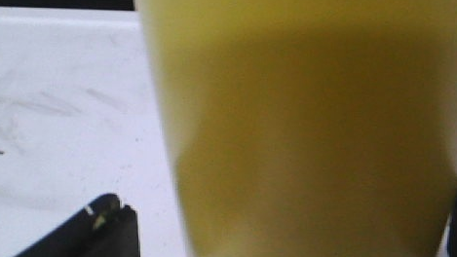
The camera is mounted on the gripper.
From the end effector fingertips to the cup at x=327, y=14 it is 7 centimeters.
